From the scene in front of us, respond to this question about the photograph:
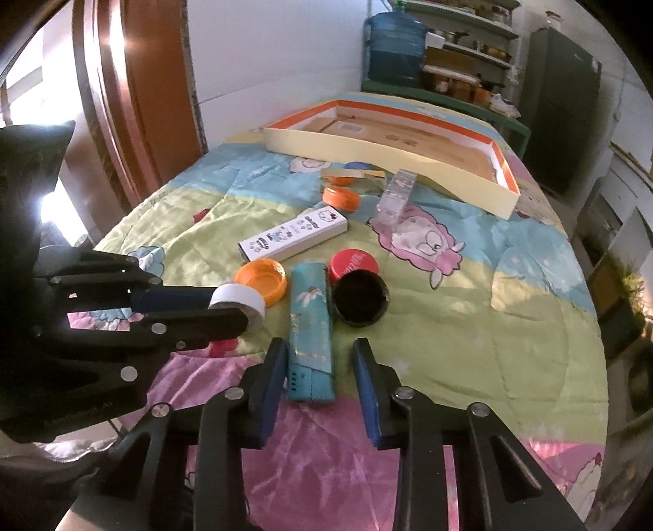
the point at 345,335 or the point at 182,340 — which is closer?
the point at 182,340

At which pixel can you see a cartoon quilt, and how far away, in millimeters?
(469,327), 134 millimeters

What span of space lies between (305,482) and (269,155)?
1.036 ft

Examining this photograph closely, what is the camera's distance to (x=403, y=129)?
14.35 inches

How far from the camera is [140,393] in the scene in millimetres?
68

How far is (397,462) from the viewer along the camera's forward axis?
0.294 ft

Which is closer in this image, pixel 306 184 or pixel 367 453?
pixel 367 453

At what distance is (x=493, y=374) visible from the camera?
0.113 metres

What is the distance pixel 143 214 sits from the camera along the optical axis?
212 millimetres

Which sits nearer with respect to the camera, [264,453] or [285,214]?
[264,453]

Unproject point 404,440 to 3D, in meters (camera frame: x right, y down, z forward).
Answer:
(0.026, 0.051, 0.064)

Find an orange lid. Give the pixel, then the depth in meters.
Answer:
(261,280), 0.149 meters

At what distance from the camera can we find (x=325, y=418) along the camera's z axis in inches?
4.17

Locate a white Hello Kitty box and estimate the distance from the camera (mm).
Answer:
(294, 237), 169 mm

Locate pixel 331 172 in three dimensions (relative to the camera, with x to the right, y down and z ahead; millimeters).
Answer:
(8, -97, 216)

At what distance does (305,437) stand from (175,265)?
0.148 metres

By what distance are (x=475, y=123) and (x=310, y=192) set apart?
656mm

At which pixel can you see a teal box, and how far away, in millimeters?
(310, 327), 121 millimeters

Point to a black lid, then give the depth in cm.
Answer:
(359, 300), 12.9 cm

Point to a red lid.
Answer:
(353, 264)

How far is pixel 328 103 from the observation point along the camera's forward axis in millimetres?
371

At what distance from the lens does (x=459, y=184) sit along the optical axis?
0.694 ft

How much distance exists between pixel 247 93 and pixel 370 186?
0.305 metres
